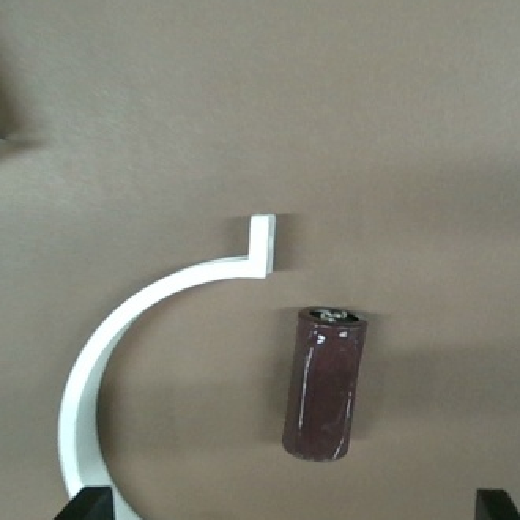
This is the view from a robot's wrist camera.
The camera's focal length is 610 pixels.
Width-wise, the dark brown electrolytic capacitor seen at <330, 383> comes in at 1.1 inches.
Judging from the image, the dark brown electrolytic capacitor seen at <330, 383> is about 2.6 inches long.
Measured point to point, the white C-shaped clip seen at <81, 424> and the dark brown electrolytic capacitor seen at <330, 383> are 4.4 inches apart.
